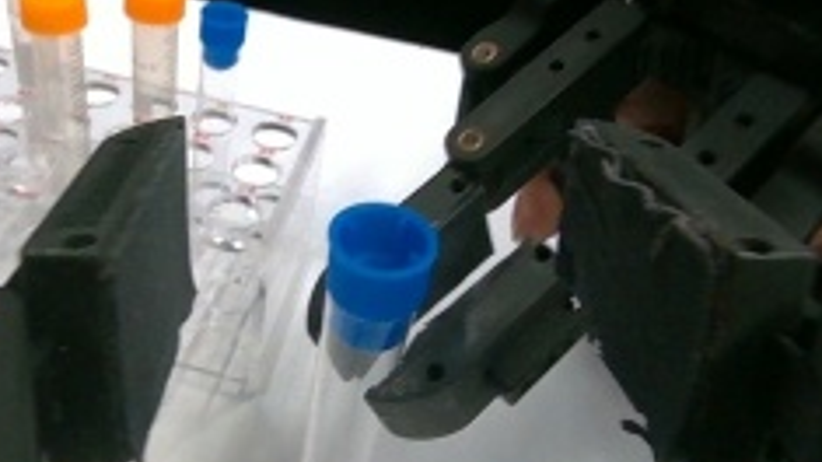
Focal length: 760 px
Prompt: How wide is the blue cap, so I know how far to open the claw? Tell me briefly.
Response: About 1.4cm across.

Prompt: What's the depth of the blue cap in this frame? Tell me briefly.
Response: Depth: 11.8cm.

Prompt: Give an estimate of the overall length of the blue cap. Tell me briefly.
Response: close to 2.2cm

